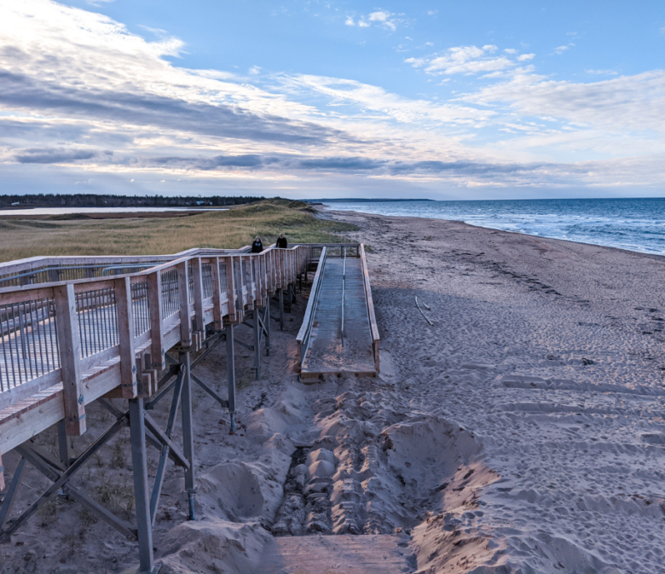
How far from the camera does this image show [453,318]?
747 inches

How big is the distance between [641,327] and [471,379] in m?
9.55

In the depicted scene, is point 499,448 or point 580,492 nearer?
point 580,492

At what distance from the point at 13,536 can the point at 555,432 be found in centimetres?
899

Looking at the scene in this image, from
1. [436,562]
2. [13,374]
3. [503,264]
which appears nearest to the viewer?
[13,374]

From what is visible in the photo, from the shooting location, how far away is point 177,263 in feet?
22.9

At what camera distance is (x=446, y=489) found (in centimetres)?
815

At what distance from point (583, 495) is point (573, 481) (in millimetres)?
420

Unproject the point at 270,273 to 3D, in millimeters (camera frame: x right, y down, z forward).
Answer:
(-1887, -416, 15141)

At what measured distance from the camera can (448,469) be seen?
8.83 m

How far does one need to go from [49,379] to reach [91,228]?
132 feet

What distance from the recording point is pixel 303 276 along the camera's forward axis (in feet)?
91.7

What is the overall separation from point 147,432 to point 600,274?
31643mm

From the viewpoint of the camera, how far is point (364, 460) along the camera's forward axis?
8.95m

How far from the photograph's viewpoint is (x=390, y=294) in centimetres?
2334

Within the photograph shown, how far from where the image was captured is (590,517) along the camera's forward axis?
23.0 ft

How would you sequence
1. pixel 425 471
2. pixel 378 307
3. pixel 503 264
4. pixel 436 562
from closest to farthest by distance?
1. pixel 436 562
2. pixel 425 471
3. pixel 378 307
4. pixel 503 264

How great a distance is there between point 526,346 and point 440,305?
595 cm

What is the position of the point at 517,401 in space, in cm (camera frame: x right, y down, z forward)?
(416, 258, 1118)

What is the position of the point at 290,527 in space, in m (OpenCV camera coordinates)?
(-0.62, 3.53, 7.28)

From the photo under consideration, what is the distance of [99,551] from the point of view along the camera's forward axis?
619 centimetres

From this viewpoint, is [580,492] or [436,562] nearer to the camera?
[436,562]

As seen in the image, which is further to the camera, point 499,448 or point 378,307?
point 378,307
